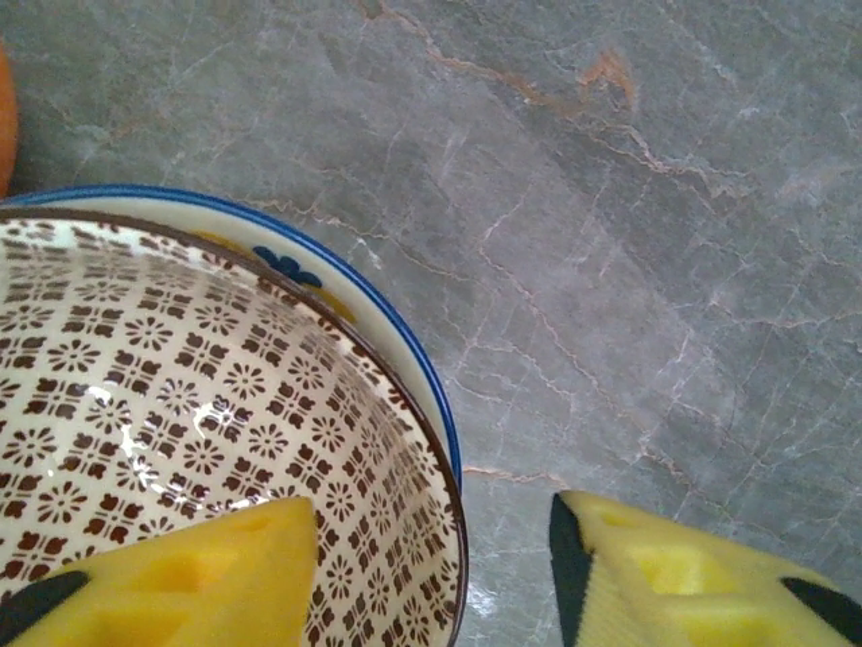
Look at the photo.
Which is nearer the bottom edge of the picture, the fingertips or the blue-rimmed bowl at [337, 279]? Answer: The fingertips are nearer the bottom of the picture than the blue-rimmed bowl at [337, 279].
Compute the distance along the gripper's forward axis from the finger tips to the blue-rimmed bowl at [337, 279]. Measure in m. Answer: The blue-rimmed bowl at [337, 279]: 0.018 m.
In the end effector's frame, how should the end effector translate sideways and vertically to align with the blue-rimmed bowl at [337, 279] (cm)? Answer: Move the gripper 1.7 cm left and 3.9 cm up.
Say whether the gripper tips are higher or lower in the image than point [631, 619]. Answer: The gripper tips are higher in the image.
